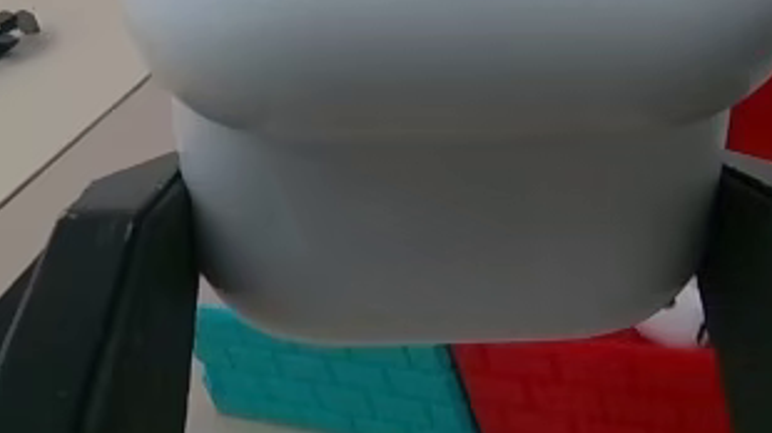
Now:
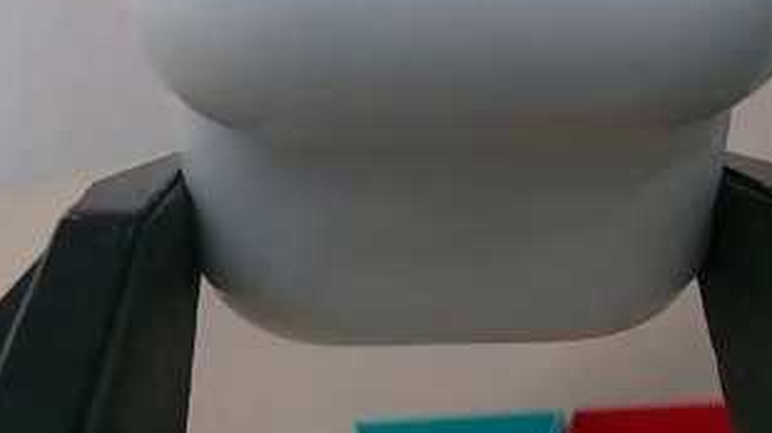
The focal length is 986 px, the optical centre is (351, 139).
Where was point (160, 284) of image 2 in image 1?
on the gripper
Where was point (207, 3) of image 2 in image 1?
moved
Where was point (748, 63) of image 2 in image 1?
on the gripper
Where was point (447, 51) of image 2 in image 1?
moved
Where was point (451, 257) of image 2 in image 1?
moved
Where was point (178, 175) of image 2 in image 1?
on the gripper
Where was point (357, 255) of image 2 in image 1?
moved
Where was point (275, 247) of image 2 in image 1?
on the gripper
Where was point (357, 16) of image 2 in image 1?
moved
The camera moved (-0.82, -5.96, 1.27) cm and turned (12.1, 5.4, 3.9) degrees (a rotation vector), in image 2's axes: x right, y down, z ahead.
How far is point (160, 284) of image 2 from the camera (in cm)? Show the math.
In image 1: it moves with the camera, so can't triangulate
Depth ≈ 8.0 cm
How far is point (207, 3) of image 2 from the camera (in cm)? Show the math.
In image 1: it moved, so can't triangulate
Depth ≈ 7.2 cm
